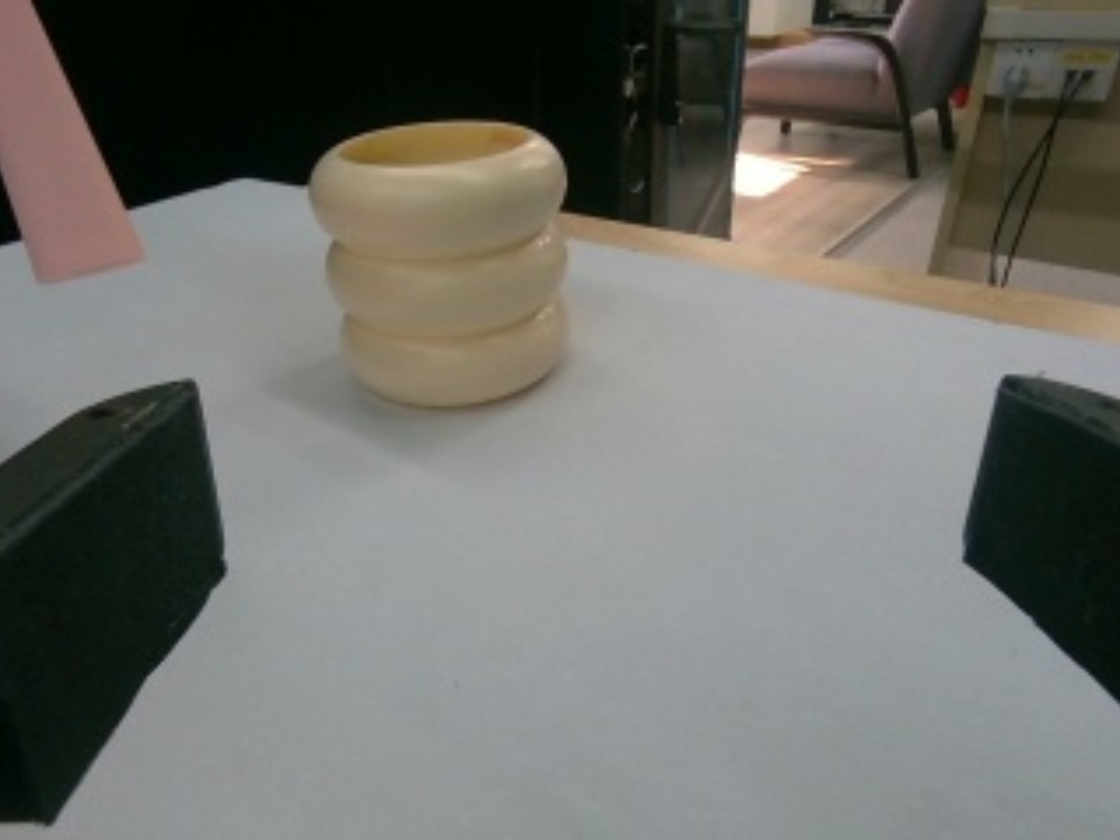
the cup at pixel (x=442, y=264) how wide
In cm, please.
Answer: Approx. 9.6 cm.
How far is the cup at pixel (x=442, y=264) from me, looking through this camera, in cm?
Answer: Approx. 28.6 cm.
